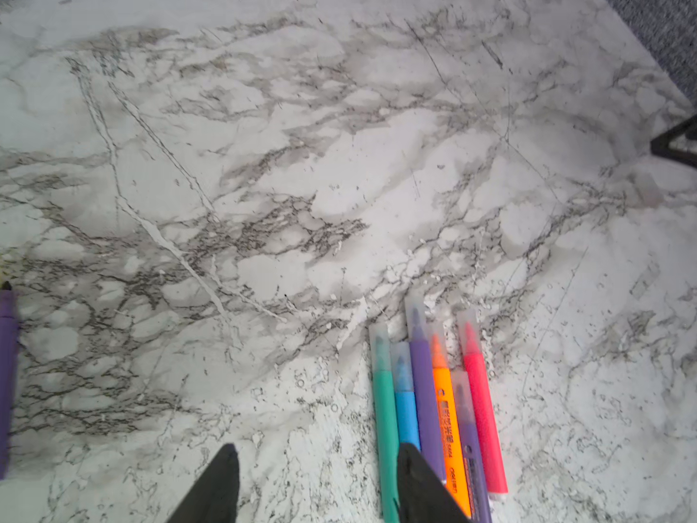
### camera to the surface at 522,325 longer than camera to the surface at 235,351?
yes

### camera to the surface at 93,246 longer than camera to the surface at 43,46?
no

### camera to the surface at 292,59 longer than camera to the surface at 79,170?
yes

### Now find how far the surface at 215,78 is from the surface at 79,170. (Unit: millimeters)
153

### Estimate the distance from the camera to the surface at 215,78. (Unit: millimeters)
320

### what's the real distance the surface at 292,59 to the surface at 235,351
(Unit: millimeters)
298

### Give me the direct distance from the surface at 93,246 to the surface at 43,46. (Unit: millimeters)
204

